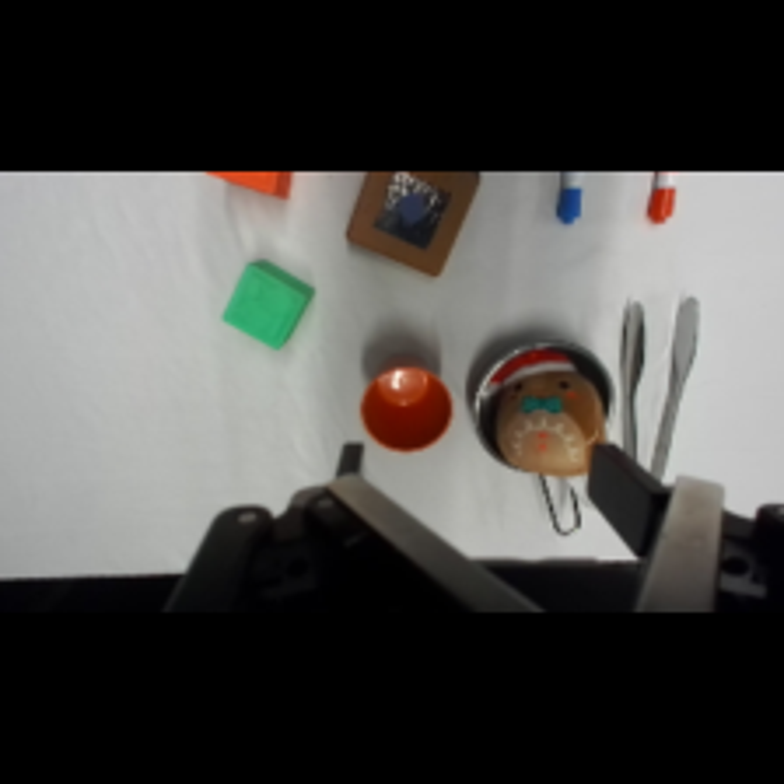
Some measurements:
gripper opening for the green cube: 56 millimeters.
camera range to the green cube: 370 millimeters.
